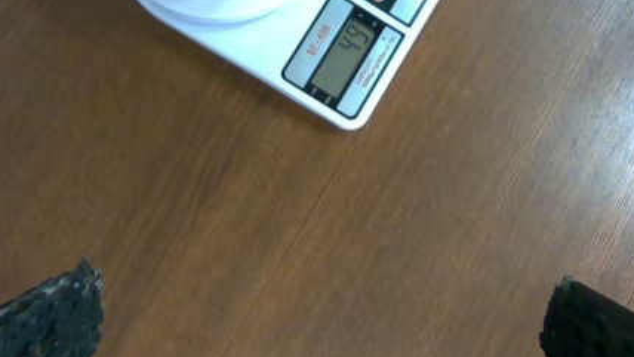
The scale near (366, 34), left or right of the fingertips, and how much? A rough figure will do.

1 inch to the right

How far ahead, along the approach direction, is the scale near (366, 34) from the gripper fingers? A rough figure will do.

9 inches

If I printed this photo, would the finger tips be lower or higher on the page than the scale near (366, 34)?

lower

